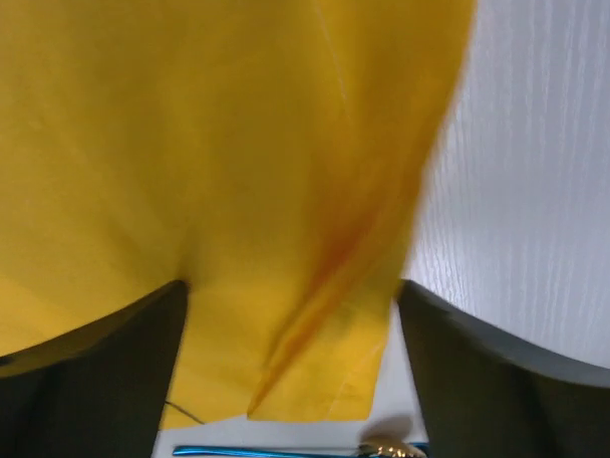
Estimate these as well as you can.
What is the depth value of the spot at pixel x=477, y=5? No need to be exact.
Along the camera's viewing axis, the spot at pixel x=477, y=5 is 10 centimeters out.
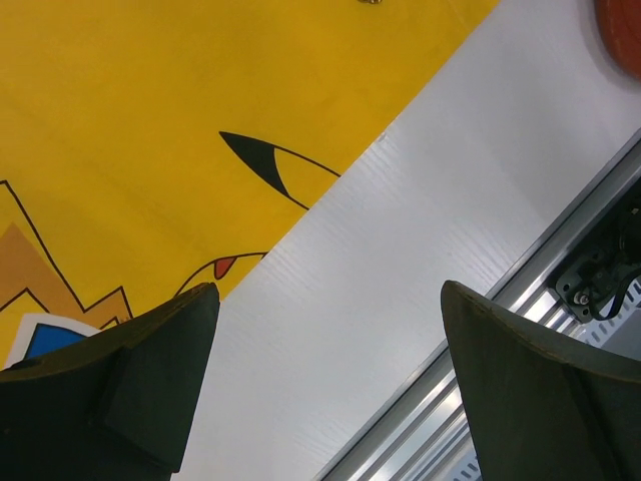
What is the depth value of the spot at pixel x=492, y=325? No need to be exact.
Along the camera's viewing axis, the spot at pixel x=492, y=325 is 10 centimeters out.
